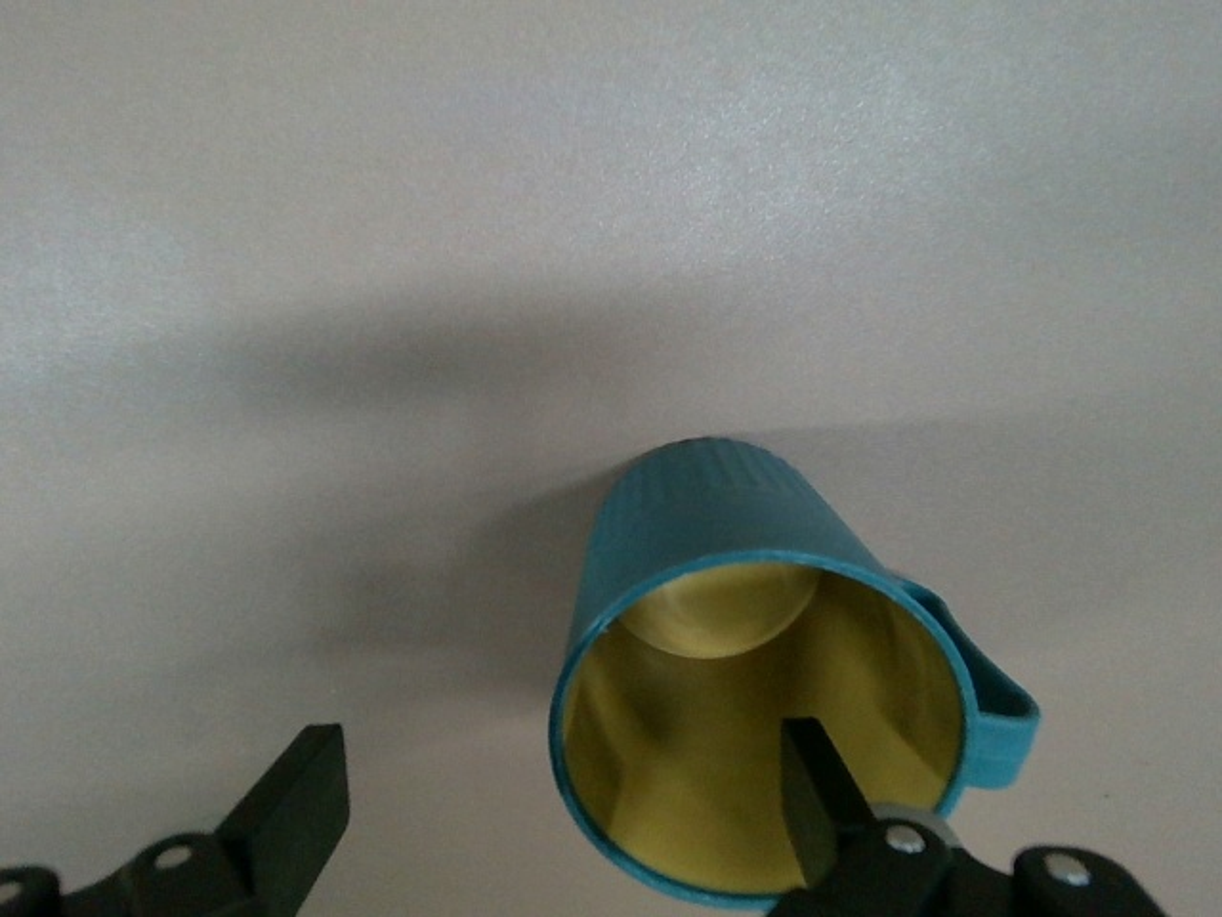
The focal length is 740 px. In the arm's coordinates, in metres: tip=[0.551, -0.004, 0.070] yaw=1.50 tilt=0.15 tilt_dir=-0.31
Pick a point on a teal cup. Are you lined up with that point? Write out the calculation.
Teal cup: pixel (736, 612)
Spot straight below the gripper: (566, 730)
Error right in the image ≈ 0.046 m
Error up in the image ≈ -0.005 m (as if seen from straight overhead; perspective puts the point's pixel above the landing spot)
Image right, in the arm's axes = (cos(yaw), sin(yaw)) = (cos(1.50), sin(1.50)) = (0.071, 0.997)
Image up, in the arm's axes = (-sin(yaw), cos(yaw)) = (-0.997, 0.071)
Move = error right × image right + error up × image up = 0.046 × (0.071, 0.997) + (-0.005) × (-0.997, 0.071) = (0.008, 0.046) m
Goal = tip + move = (0.551, -0.004) + (0.008, 0.046) = (0.559, 0.042) m
Length of the move = √(0.008² + 0.046²) = 0.047 m
Lined up (within 0.02 m)? 0.047 ≥ 0.02, so no
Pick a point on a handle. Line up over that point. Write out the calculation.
Handle: pixel (1007, 721)
Spot straight below the gripper: (566, 730)
Error right in the image ≈ 0.091 m
Error up in the image ≈ 0.009 m
Image right, in the arm's axes = (cos(yaw), sin(yaw)) = (cos(1.50), sin(1.50)) = (0.071, 0.997)
Image up, in the arm's axes = (-sin(yaw), cos(yaw)) = (-0.997, 0.071)
Move = error right × image right + error up × image up = 0.091 × (0.071, 0.997) + 0.009 × (-0.997, 0.071) = (-0.003, 0.091) m
Goal = tip + move = (0.551, -0.004) + (-0.003, 0.091) = (0.548, 0.087) m
Length of the move = √((-0.003)² + 0.091²) = 0.091 m
Lined up before the move (within 0.02 m)? 0.091 ≥ 0.02, so no
